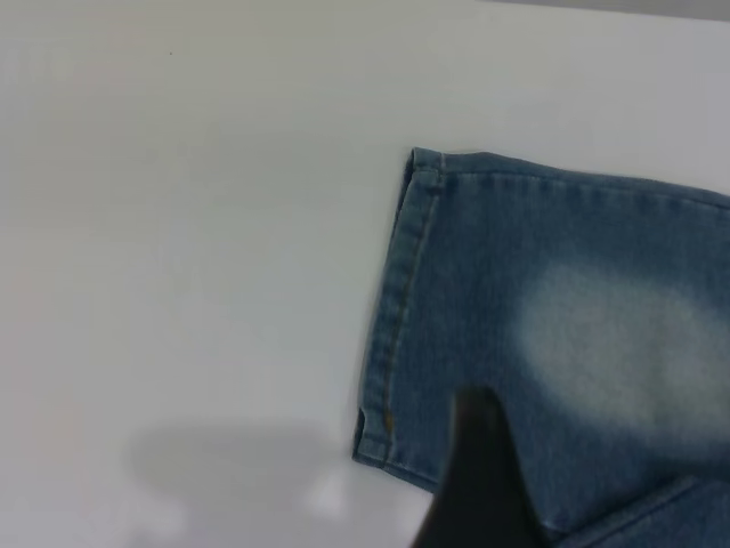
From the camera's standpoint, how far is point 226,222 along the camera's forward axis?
40.5 centimetres

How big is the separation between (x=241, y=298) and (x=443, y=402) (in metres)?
0.13

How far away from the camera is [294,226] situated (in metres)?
0.41

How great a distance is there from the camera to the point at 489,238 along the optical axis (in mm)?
419

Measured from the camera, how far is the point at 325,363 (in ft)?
1.27

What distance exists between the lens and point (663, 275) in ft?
1.41

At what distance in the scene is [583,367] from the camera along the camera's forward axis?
1.324 feet

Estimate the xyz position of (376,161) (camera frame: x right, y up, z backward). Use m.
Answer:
(0.003, 0.075, -0.431)

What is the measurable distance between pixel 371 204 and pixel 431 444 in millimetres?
145

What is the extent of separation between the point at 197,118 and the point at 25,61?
4.09 inches

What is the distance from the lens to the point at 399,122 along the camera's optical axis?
1.450ft

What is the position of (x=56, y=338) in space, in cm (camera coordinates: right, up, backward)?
(-16.6, -3.0, -37.1)

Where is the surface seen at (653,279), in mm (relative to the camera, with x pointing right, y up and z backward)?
(170, 2, -428)

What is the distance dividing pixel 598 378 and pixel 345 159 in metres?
0.20

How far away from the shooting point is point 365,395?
38.2cm

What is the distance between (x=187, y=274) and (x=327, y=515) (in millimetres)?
152

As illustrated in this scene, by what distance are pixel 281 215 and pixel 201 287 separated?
0.06 metres

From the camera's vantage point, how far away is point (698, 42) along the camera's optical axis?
1.651 ft
